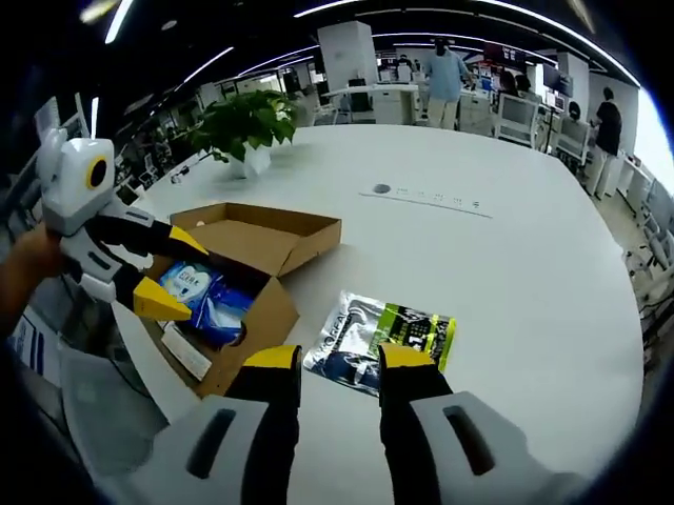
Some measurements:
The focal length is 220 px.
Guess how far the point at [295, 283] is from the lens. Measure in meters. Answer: 0.33
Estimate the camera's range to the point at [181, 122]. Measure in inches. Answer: 170
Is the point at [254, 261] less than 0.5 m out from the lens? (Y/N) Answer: Y
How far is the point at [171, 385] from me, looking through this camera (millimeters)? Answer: 220
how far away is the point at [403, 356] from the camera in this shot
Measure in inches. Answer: 4
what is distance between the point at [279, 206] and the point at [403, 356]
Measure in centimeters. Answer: 47
